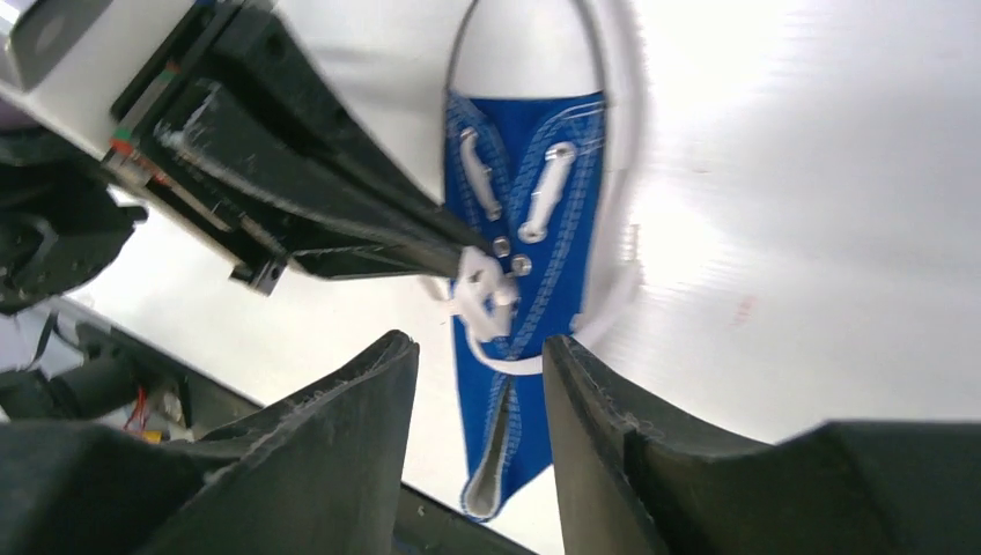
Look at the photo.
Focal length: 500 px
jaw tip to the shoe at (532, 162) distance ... 88 millimeters
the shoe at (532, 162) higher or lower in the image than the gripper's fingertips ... higher
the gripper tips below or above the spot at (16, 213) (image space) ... below
